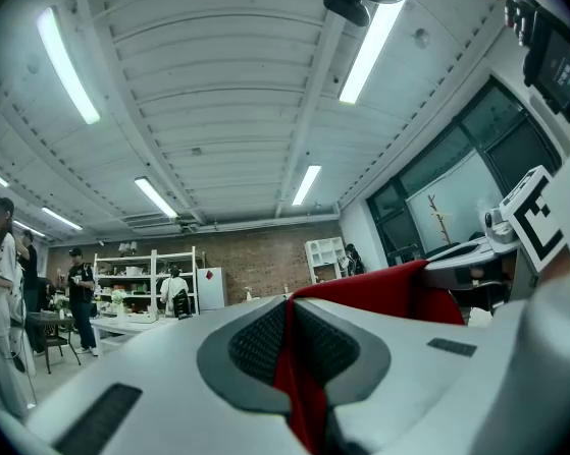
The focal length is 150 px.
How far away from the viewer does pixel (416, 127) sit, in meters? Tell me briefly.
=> The camera sees pixel (416, 127) at a depth of 1.814 meters.
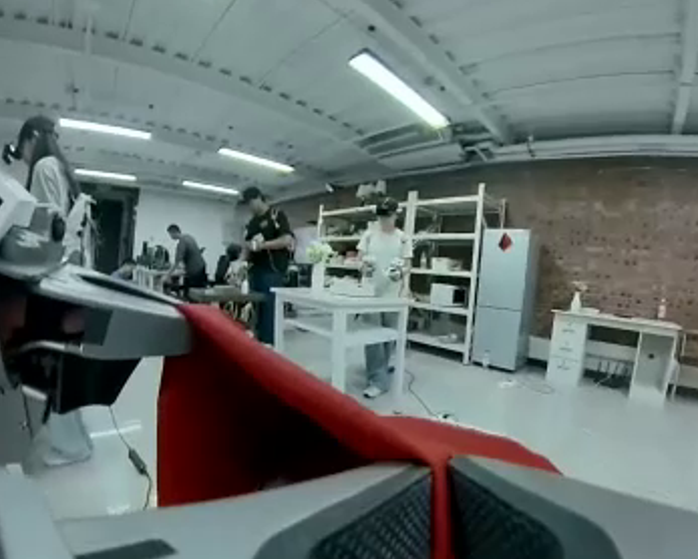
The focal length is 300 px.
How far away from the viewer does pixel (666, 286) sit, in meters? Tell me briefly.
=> The camera sees pixel (666, 286) at a depth of 2.014 meters.
